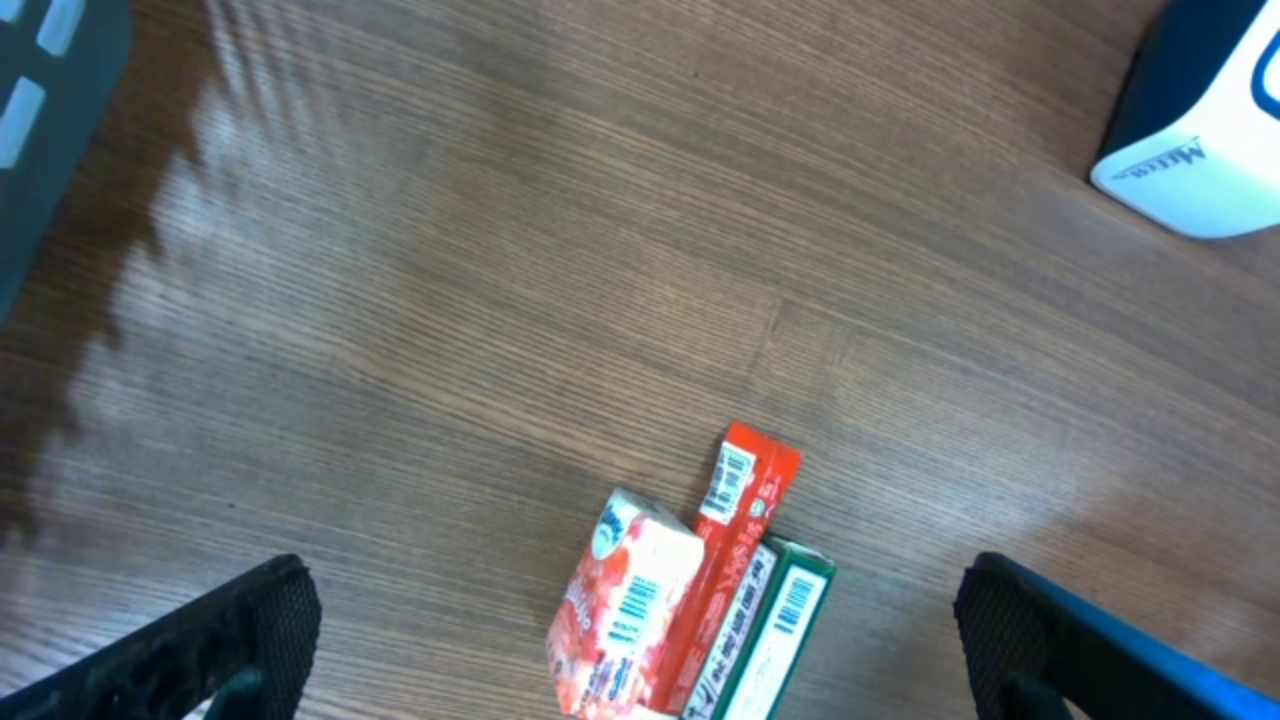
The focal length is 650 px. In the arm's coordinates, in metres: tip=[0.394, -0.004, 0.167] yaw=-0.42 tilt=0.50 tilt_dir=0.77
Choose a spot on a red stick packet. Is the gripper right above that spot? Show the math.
Red stick packet: at (757, 467)
Going straight down, the gripper lands at: (550, 443)
Gap right in the picture ≈ 0.087 m
Gap up in the picture ≈ -0.009 m
Picture right, in the arm's axes = (cos(yaw), sin(yaw)) = (cos(-0.42), sin(-0.42)) = (0.913, -0.408)
Picture up, in the arm's axes = (-sin(yaw), cos(yaw)) = (0.408, 0.913)
Move = gap right × picture right + gap up × picture up = 0.087 × (0.913, -0.408) + (-0.009) × (0.408, 0.913) = (0.076, -0.044) m
Target = tip + move = (0.394, -0.004) + (0.076, -0.044) = (0.470, -0.048) m
Distance to move = √(0.076² + (-0.044)²) = 0.088 m
Lined up (within 0.02 m)? 0.088 ≥ 0.02, so no
